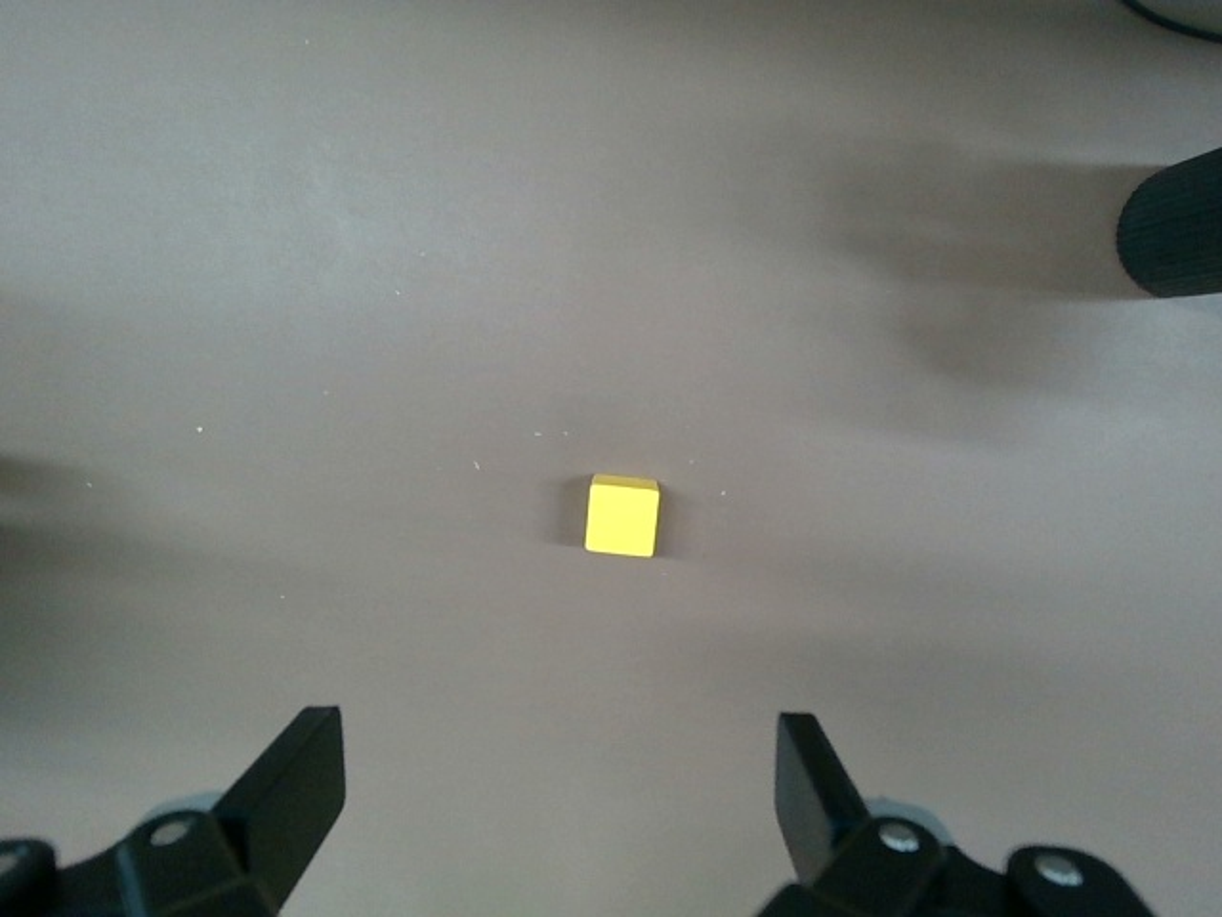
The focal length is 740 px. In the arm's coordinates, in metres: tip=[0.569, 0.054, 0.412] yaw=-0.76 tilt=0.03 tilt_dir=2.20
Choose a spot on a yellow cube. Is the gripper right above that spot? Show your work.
Yellow cube: pixel (621, 524)
Spot straight below the gripper: (608, 487)
Error right in the picture ≈ 0.009 m
Error up in the picture ≈ -0.027 m
Picture right, in the arm's axes = (cos(yaw), sin(yaw)) = (cos(-0.76), sin(-0.76)) = (0.725, -0.689)
Picture up, in the arm's axes = (-sin(yaw), cos(yaw)) = (0.689, 0.725)
Move = error right × picture right + error up × picture up = 0.009 × (0.725, -0.689) + (-0.027) × (0.689, 0.725) = (-0.012, -0.026) m
Goal = tip + move = (0.569, 0.054) + (-0.012, -0.026) = (0.557, 0.028) m
Distance to move = √((-0.012)² + (-0.026)²) = 0.029 m
Lined up (within 0.02 m)? 0.029 ≥ 0.02, so no
